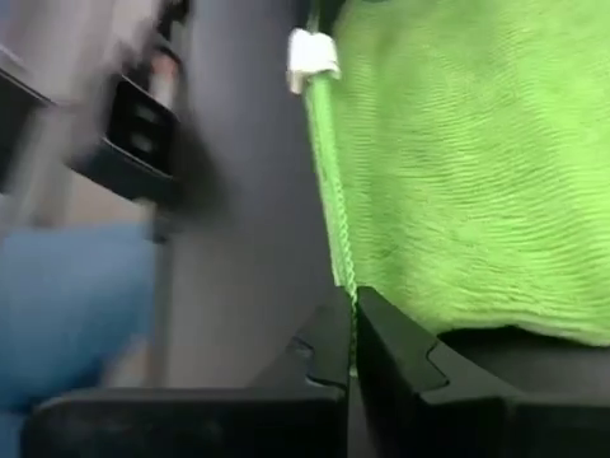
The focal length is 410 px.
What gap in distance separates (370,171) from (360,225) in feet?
0.07

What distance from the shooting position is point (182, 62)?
0.831ft

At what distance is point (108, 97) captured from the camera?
0.19 m

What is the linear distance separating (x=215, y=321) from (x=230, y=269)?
0.072ft

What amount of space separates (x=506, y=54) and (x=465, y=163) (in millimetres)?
43

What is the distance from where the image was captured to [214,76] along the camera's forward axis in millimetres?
231

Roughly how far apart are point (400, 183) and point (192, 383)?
110 mm

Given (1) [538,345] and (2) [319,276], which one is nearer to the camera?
(1) [538,345]

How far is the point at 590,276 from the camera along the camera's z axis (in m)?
0.10

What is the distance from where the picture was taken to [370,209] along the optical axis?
139mm

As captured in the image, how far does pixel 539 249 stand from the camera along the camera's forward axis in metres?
0.11

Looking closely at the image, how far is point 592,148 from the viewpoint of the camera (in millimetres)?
118

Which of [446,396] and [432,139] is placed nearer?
[446,396]

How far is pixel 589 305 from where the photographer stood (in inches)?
4.03

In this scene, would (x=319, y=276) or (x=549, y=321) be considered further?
(x=319, y=276)

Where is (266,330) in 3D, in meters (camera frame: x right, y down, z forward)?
(-0.014, 0.038, 0.154)

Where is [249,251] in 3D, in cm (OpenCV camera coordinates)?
(-2.3, 0.9, 17.2)
